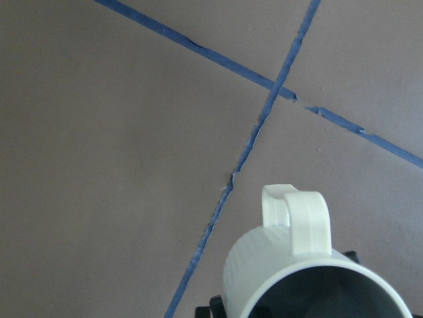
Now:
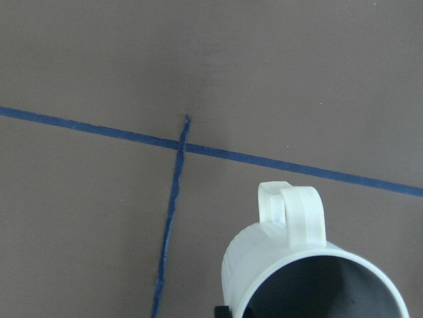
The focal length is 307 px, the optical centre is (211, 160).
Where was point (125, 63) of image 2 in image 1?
out of view
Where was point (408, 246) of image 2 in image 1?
[158, 100]
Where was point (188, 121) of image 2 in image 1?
out of view
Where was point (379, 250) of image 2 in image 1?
[124, 96]
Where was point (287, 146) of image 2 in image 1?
out of view
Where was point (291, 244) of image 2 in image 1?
moved
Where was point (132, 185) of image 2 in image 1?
out of view
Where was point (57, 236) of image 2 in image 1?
out of view
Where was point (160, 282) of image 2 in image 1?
out of view
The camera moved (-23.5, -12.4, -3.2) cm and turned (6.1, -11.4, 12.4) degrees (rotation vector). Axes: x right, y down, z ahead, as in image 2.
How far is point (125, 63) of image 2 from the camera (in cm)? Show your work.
In image 1: out of view, so can't triangulate
Depth by eye ≈ 34.8 cm
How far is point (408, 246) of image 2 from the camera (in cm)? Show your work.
In image 1: (158, 100)
Lens distortion: small
Without the rotation = (158, 100) rotated by (-6.1, 11.4, -12.4) degrees = (212, 140)
Parallax in x = 212 - 408 = -196 px
Pixels from centre = 212 - 211 = 1 px
Depth = (focal length * move right - pixels from centre * move ahead) / parallax = (307 * (-23.5) - 1 * (-3.2)) / (-196) = (-7214.5 - (-3.2)) / (-196) = -7211.3 / (-196) = 36.8 cm
